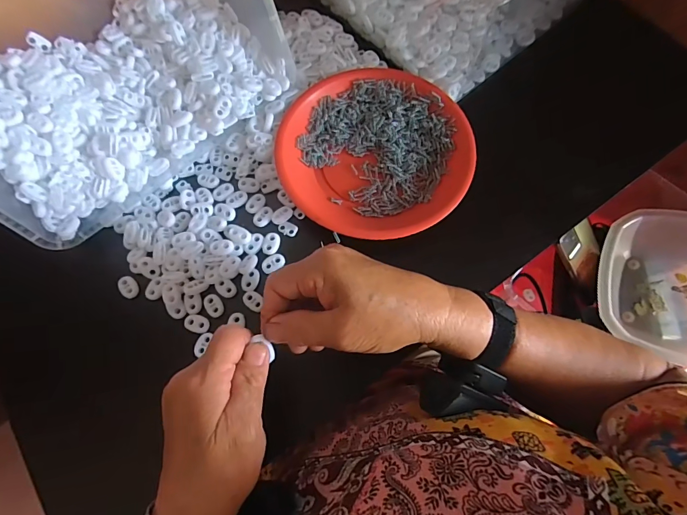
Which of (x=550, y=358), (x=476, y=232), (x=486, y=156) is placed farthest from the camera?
(x=486, y=156)

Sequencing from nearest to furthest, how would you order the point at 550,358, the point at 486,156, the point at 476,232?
the point at 550,358 → the point at 476,232 → the point at 486,156

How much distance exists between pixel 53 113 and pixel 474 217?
19.66 inches

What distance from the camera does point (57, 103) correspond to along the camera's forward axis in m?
0.346

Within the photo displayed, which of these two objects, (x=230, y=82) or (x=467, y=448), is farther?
(x=230, y=82)

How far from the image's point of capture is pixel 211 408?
8.57 inches

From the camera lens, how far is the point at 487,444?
0.205m

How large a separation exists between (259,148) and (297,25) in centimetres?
17.5

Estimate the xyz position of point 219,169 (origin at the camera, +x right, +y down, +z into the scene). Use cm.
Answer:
(-13.0, -9.2, 39.3)

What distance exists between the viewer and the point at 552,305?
618mm

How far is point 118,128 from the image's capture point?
1.202 feet

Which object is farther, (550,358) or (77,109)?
(77,109)

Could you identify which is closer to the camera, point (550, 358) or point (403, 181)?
point (550, 358)

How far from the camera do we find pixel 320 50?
16.69 inches

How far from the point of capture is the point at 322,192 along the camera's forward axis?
0.379m

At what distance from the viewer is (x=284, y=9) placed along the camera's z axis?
47.0cm

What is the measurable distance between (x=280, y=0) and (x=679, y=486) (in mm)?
566

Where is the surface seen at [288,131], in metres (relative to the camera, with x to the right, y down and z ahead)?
(-0.057, -0.130, 0.386)

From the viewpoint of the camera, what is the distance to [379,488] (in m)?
0.214

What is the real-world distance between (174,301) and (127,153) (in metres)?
0.148

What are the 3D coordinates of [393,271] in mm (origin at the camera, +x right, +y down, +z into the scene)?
(33, 9, 246)

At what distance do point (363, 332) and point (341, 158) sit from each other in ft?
0.733

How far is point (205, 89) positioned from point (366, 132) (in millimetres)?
169
